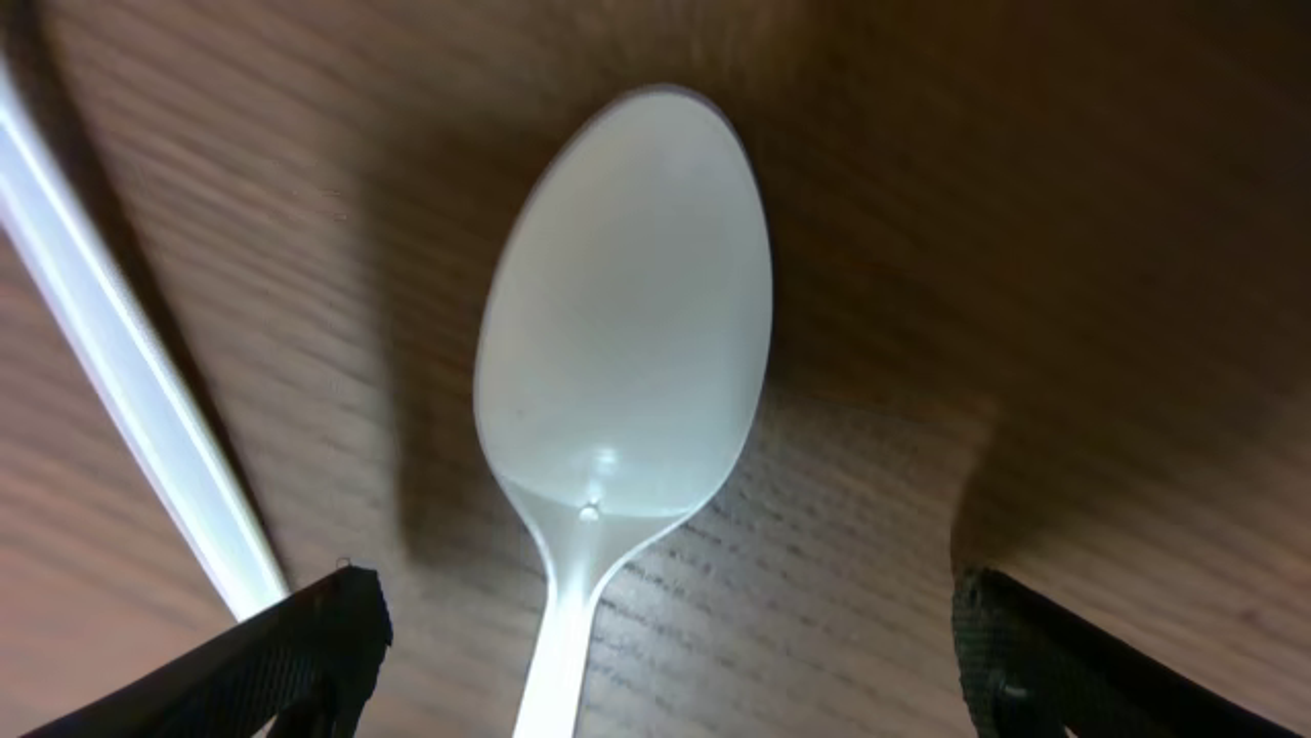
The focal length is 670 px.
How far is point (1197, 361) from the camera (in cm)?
8.7
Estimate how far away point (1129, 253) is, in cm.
8.2
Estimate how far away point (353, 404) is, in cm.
9.5
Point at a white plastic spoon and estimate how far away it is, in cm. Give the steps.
Pixel: (625, 339)
Edge pixels: (473, 394), (749, 433)
Size in pixels = √((749 - 473)² + (433 - 394)²) = 279 px
Real size ≈ 3.9 cm
Distance from the camera = focal length · real size / size in pixels = 670 · 3.9 / 279 = 9.4 cm
